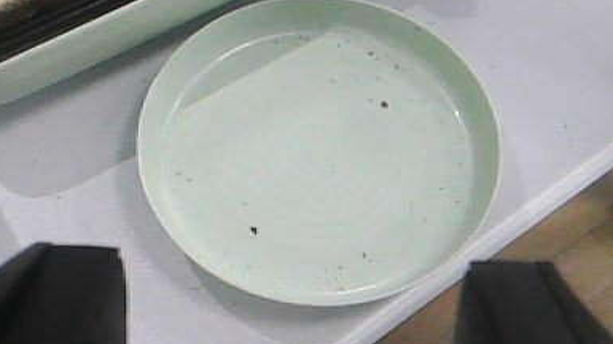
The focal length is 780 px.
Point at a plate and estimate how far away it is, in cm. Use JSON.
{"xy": [319, 150], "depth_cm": 40.9}
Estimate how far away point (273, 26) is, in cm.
44.6
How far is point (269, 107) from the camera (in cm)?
42.2
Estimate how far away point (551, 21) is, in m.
0.469
